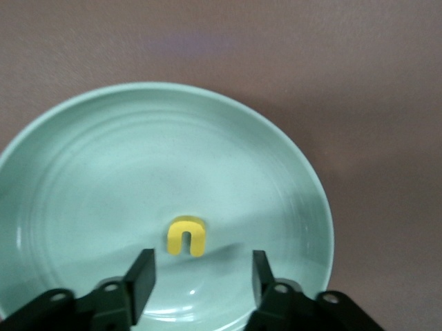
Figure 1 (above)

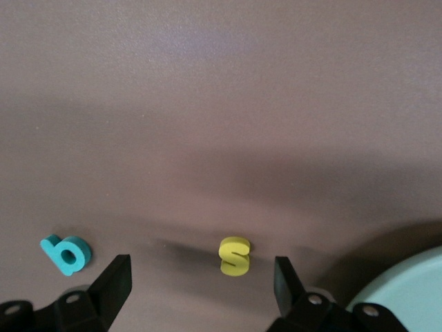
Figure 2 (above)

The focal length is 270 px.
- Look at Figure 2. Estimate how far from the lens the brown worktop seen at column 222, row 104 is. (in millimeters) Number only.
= 160
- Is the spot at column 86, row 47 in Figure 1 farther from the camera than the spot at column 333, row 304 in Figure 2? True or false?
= true
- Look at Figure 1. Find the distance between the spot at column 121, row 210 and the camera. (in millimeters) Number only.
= 166
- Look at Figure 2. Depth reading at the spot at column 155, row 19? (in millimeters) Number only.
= 153
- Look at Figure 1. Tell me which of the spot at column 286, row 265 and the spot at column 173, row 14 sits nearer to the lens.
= spot at column 173, row 14
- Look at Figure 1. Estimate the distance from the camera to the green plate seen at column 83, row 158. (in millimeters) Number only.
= 155
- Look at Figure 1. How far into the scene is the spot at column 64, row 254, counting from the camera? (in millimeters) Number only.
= 170
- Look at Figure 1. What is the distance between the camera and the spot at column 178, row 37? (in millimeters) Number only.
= 145
